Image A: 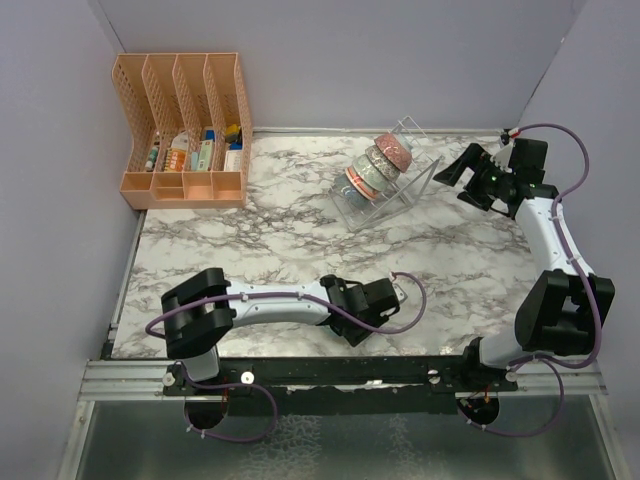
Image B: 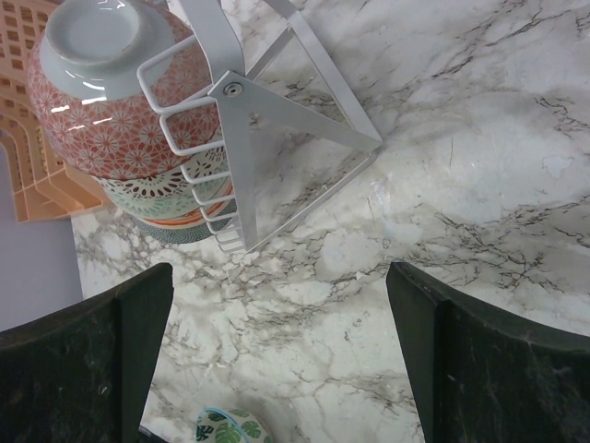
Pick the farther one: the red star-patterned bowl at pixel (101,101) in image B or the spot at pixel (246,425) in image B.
The spot at pixel (246,425) in image B.
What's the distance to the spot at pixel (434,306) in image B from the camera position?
101 mm.
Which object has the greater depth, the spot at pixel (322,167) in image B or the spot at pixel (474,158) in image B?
The spot at pixel (322,167) in image B.
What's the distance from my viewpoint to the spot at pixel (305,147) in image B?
367 mm.
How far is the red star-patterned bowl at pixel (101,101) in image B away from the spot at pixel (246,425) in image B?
372 mm.
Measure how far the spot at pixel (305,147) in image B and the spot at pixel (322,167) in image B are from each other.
29 mm.
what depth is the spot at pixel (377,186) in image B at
321 mm.
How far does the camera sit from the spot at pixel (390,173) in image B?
312 mm.
